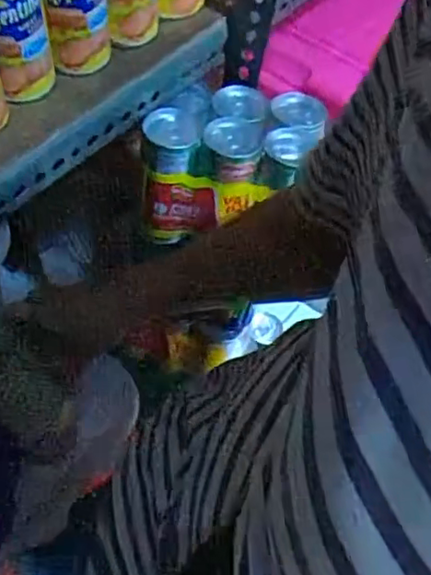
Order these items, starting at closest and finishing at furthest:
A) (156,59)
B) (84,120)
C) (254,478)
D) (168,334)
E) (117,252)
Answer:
(254,478), (84,120), (156,59), (117,252), (168,334)

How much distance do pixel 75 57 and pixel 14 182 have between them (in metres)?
0.113

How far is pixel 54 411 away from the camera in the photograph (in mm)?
613

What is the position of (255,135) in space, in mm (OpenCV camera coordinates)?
(33, -130, 518)

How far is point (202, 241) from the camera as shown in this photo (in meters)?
0.580

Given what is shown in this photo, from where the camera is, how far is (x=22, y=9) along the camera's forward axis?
15.83 inches

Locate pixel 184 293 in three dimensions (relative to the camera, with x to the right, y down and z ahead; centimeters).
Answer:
(-3.3, 0.6, 61.9)

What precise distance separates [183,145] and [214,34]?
108 mm

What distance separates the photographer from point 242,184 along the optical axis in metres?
0.525

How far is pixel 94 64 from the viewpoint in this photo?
475mm

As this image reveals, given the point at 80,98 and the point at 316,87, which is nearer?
the point at 80,98

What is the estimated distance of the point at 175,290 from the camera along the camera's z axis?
2.022 ft

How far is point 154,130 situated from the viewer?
50.4cm

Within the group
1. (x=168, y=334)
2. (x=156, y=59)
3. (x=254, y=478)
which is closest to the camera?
(x=254, y=478)

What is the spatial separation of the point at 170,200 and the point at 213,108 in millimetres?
90

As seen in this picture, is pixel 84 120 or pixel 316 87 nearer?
pixel 84 120

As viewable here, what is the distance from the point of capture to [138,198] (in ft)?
1.769

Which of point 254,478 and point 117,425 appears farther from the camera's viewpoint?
point 117,425

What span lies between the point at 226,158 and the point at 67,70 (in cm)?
14.7

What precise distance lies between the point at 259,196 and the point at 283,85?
0.219 m

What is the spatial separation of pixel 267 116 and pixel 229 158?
0.060 meters

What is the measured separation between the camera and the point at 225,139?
51.5 cm

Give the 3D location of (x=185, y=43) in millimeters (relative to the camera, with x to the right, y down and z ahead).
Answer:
(-27, -213, 524)
